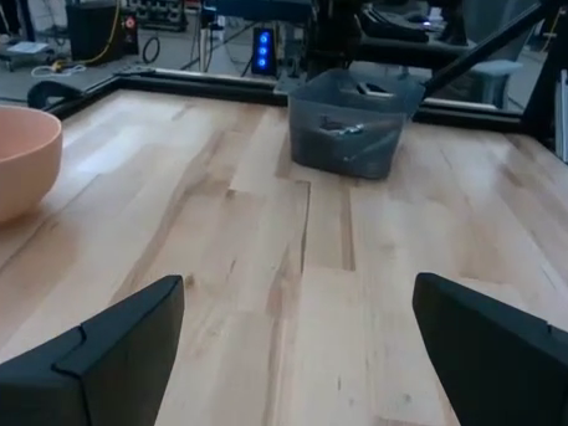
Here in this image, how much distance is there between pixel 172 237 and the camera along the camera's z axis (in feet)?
1.139

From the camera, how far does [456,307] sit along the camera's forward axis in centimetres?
8.8

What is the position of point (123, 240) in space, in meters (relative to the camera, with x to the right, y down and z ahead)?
(-0.137, 0.024, 0.337)

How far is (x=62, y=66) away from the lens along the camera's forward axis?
13.118 ft

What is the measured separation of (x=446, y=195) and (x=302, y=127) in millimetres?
183

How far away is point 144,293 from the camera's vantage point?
0.090 meters

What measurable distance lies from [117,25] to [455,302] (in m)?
5.114

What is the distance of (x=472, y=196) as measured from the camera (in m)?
0.473

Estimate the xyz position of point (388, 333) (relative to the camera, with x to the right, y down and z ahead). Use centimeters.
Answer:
(7.1, 8.3, 27.9)

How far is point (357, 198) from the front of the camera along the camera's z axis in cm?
44.2

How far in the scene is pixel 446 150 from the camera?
59.6 centimetres

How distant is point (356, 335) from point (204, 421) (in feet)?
0.375

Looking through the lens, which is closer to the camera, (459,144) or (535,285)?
(535,285)

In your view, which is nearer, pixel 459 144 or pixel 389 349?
pixel 389 349

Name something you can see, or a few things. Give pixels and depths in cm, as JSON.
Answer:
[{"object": "black bin", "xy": [344, 129], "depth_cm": 46.2}]

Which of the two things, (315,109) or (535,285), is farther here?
(315,109)

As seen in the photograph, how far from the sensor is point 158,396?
0.288ft

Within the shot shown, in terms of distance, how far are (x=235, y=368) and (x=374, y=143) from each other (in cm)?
31.0
